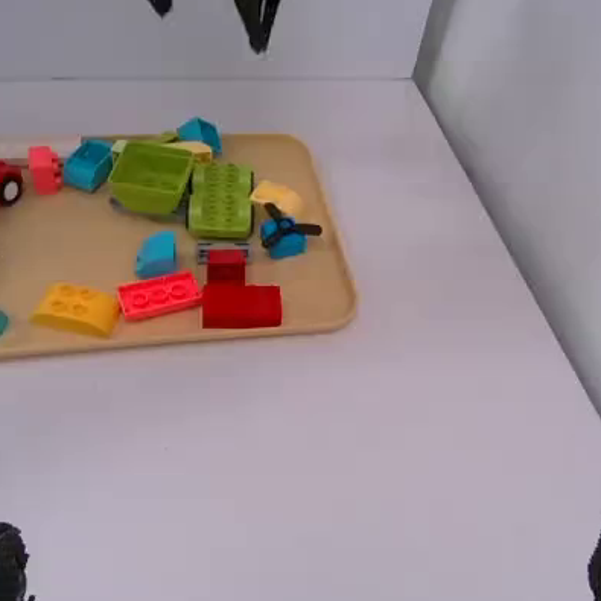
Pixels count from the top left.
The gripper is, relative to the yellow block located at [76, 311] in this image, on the right.
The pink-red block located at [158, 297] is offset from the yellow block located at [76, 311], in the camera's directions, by 5.6 centimeters right, 1.2 centimeters up and 3.1 centimeters forward.
